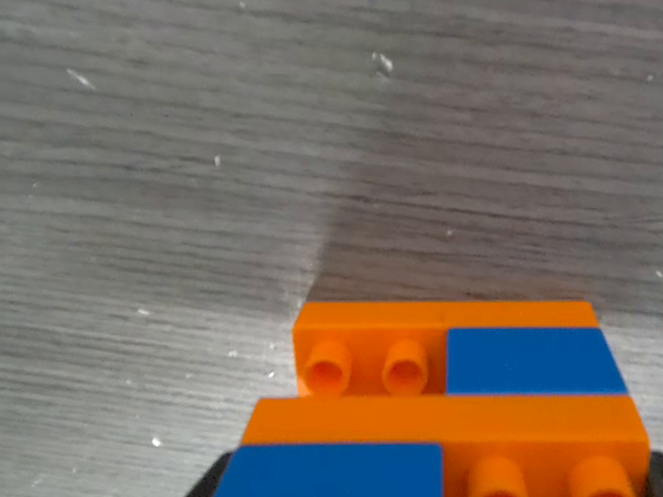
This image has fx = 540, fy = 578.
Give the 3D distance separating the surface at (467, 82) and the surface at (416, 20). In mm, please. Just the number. 15
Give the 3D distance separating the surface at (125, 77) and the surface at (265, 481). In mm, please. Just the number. 79
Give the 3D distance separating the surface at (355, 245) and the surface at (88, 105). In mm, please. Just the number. 60
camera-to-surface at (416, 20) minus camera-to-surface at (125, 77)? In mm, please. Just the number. -20
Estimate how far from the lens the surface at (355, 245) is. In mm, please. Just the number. 119
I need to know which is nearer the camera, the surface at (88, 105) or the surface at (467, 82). surface at (467, 82)
